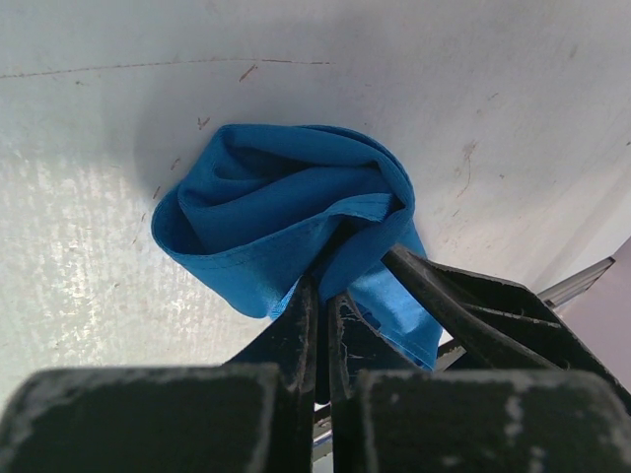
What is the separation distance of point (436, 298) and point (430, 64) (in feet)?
0.29

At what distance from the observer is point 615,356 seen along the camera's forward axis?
0.77 meters

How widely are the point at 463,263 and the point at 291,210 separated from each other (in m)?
0.24

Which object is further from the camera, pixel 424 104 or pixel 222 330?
pixel 222 330

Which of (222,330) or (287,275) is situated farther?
(222,330)

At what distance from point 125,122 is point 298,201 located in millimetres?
51

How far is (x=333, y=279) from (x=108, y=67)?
81 millimetres

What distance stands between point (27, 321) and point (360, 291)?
5.34 inches

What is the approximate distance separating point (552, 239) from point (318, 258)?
1.262ft

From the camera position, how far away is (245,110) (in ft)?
0.43

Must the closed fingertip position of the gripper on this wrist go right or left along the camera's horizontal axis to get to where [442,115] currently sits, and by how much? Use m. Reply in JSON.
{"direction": "right", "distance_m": 0.052}

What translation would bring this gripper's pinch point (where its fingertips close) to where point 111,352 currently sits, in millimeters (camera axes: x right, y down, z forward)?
(-87, 29, 25)

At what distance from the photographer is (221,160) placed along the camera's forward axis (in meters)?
0.13

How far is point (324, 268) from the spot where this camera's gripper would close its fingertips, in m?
0.02

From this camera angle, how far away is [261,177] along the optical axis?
5.45 inches

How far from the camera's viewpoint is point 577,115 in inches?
10.35

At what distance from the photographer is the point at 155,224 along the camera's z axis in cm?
13.2

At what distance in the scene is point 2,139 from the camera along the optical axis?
3.98 inches

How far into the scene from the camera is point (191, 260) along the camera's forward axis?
0.12 m

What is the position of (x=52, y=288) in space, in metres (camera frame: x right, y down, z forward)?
(-0.084, 0.017, 0.137)

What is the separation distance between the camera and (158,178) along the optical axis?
0.430 ft

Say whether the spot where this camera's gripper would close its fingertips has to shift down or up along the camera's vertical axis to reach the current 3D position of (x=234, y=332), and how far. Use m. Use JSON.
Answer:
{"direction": "down", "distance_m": 0.030}

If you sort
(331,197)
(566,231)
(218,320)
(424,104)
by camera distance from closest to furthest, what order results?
1. (331,197)
2. (424,104)
3. (218,320)
4. (566,231)

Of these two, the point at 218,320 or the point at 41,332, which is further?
the point at 218,320

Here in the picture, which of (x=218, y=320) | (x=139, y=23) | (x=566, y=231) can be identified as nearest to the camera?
(x=139, y=23)

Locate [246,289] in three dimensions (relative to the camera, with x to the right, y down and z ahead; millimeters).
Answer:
(-21, 17, 134)

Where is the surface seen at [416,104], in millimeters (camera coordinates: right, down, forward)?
(42, -54, 172)
